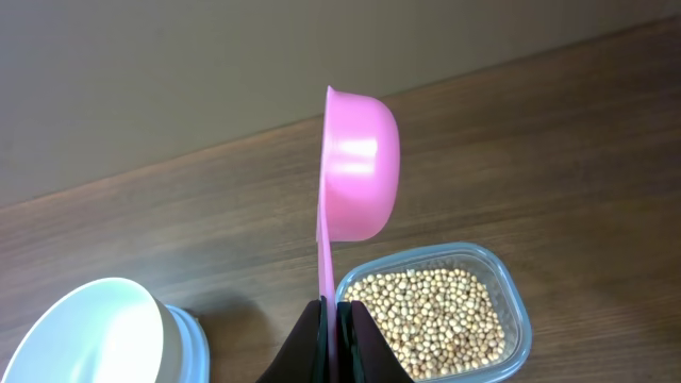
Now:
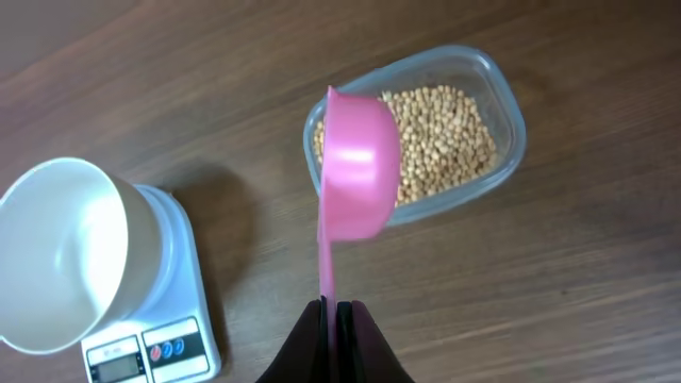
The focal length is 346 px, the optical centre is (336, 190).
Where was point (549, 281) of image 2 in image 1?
out of view
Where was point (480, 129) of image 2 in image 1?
[490, 314]
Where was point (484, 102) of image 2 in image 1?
[494, 290]
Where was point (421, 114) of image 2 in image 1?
[439, 292]
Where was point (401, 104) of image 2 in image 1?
[422, 281]
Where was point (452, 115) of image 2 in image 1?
[466, 297]
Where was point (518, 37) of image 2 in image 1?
[523, 234]
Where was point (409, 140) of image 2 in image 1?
[427, 316]
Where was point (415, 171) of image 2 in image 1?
[430, 347]
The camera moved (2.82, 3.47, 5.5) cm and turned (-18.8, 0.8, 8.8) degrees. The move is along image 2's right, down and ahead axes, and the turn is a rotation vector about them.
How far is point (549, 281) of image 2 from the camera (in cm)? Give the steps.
In image 1: out of view, so can't triangulate
Estimated depth ~ 28.0 cm
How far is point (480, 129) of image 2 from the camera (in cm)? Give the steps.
In image 1: (490, 314)
Lens distortion: small
With the camera's turn undone = (490, 314) rotated by (18.8, -0.8, -8.8) degrees = (485, 173)
Disparity in y = 173 - 129 = 44 px
Pixels from centre = 173 - 190 = -17 px
Depth = (focal length * move down - pixels from centre * move ahead) / disparity = (346 * 3.47 - (-17) * 5.5) / 44 = (1200.62 - (-93.5)) / 44 = 1294.12 / 44 = 29.4 cm
